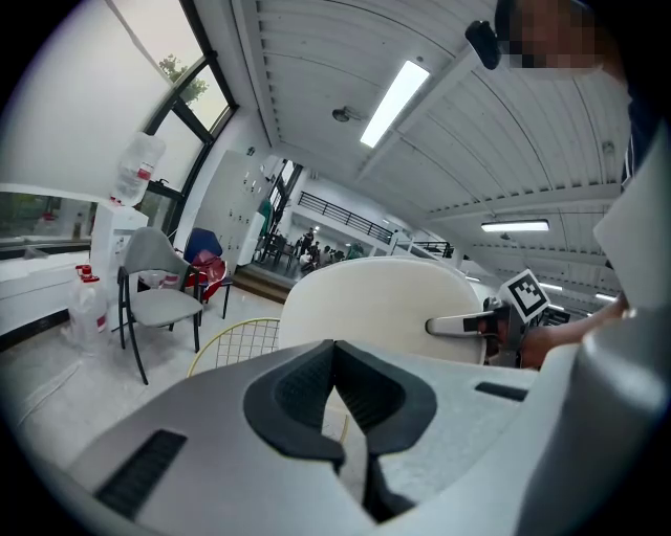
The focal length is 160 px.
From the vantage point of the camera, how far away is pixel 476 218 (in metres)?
2.628

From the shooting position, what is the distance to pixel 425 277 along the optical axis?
246mm

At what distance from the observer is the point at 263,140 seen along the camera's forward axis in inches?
91.06

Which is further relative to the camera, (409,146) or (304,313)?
(409,146)

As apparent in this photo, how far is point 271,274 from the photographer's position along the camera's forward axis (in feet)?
10.200

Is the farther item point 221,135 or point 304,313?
point 221,135

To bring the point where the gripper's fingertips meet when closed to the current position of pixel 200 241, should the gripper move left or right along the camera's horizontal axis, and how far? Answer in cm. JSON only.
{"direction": "left", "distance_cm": 133.3}

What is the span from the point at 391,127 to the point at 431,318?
229.9 cm

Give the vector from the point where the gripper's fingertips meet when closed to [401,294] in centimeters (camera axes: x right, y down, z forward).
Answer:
(10.4, -0.6, 14.1)

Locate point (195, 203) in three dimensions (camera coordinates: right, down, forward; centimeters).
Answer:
(-176.6, -80.3, 156.5)

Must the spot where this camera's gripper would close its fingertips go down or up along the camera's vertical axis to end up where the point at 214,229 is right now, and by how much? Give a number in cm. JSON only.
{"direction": "up", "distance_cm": 50.6}

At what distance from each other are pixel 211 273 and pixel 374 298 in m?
1.595

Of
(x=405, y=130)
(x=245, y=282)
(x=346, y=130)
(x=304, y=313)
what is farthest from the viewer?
(x=245, y=282)

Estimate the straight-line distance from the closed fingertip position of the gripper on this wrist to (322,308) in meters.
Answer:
0.186

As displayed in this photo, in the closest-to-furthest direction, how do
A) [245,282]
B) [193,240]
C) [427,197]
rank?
[193,240] < [245,282] < [427,197]

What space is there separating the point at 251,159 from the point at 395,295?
7.473ft

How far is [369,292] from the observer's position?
271 millimetres

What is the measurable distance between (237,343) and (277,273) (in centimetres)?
221.1

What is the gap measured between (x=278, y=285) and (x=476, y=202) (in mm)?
4007

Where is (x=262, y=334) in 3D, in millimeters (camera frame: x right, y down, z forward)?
(-780, 750, 1573)

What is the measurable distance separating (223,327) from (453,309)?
181.6 cm

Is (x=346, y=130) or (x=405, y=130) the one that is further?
(x=346, y=130)

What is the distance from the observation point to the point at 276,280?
2.996 meters

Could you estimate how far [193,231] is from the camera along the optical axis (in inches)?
48.24

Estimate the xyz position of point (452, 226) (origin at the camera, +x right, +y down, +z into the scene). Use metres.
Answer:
(3.117, -1.047, 3.547)

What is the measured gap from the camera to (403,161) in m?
2.226

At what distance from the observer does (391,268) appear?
27.2 centimetres
